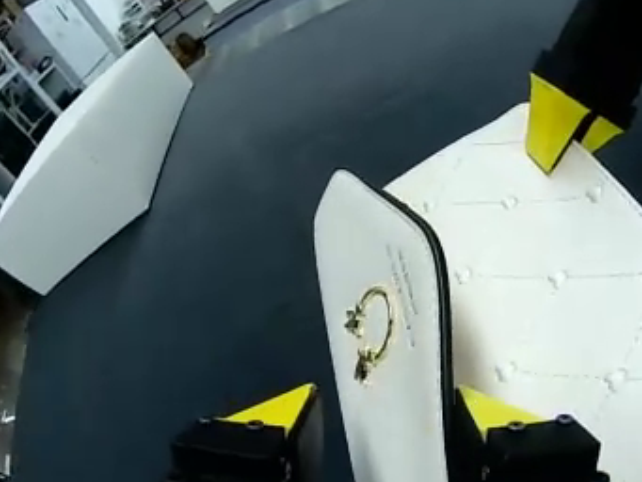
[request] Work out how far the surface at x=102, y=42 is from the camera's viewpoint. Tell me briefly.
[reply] Close to 4.352m.
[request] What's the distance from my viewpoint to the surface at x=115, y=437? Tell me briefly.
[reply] 0.286m from the camera.
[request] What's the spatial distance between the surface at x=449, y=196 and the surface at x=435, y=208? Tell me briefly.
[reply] About 0.009m apart.
